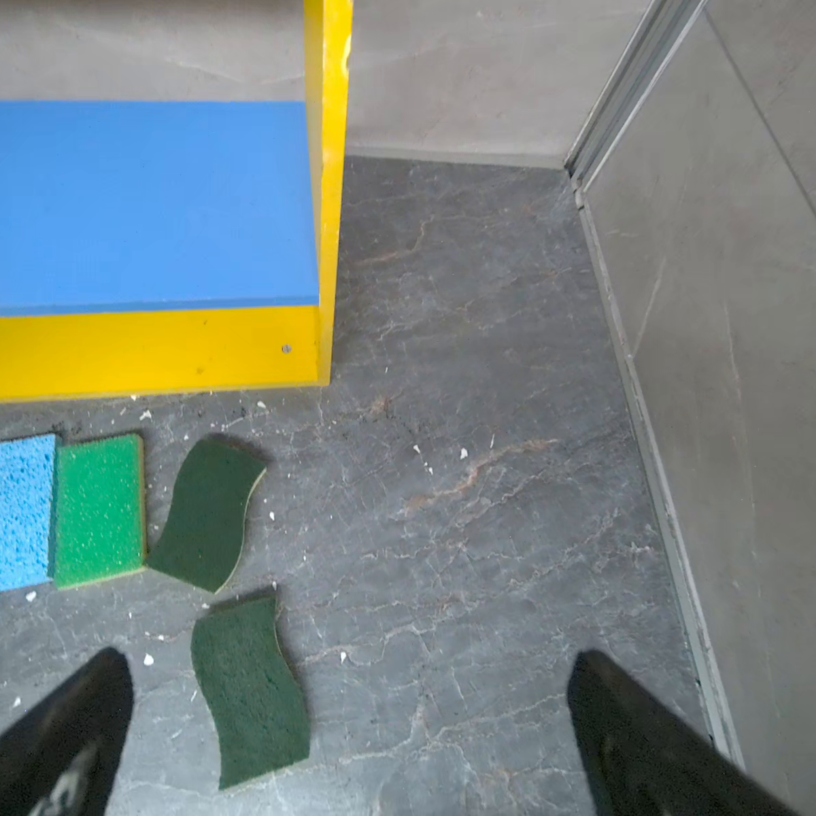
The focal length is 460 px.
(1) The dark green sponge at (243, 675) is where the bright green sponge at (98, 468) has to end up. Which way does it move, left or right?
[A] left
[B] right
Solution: B
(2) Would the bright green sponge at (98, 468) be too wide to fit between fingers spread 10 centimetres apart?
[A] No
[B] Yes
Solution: A
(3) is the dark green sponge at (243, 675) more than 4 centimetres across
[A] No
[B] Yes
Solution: B
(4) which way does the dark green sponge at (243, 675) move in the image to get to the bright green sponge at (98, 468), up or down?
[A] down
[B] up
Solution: B
